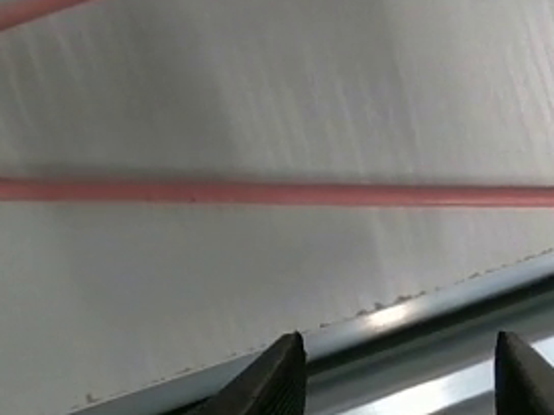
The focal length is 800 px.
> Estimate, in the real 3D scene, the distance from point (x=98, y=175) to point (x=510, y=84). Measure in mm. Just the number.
92
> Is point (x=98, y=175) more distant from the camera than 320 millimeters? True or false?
false
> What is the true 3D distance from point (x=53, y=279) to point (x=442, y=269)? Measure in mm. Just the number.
88
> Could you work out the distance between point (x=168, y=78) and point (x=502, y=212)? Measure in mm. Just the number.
80
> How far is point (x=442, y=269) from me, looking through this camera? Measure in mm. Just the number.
186
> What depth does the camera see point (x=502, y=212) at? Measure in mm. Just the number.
183
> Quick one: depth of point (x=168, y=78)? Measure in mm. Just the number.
173
